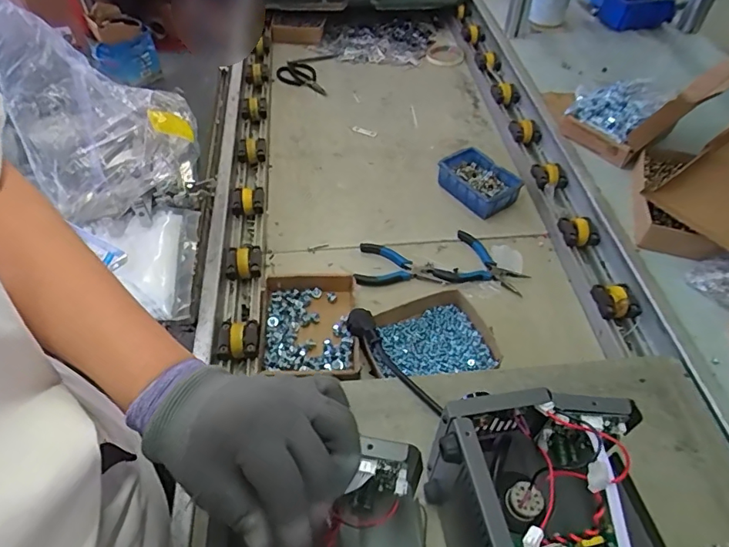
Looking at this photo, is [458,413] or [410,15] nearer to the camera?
[458,413]

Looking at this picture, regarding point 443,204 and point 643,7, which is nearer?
point 443,204

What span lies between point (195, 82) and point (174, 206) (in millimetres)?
469

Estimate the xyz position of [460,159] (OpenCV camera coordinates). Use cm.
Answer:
(18.9, -22.4, 97.5)

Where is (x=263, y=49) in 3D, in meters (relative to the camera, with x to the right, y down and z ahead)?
(-0.246, -0.544, 1.203)

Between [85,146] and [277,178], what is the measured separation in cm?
35.1

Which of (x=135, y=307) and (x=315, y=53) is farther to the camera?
(x=315, y=53)

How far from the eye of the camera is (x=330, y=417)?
29.0cm

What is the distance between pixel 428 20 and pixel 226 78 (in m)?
0.657

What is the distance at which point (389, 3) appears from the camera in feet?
4.182

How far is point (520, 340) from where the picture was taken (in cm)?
76.5

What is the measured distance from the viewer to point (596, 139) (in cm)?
92.0

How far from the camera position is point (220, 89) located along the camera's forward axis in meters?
1.007

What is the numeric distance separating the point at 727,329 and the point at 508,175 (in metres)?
0.424

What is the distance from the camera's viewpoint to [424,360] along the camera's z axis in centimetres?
71.1

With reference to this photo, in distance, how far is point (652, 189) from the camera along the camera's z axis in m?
0.800

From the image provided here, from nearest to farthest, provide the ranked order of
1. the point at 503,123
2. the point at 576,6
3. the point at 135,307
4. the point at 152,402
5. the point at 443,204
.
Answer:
the point at 152,402 → the point at 135,307 → the point at 443,204 → the point at 503,123 → the point at 576,6

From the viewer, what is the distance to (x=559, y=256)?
0.852 m

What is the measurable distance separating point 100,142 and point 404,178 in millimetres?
534

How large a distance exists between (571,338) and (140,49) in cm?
94.5

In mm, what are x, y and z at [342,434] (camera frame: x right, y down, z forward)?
(-13, 94, 289)

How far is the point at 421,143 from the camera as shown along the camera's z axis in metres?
1.061

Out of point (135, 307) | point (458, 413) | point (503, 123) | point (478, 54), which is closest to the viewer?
point (135, 307)
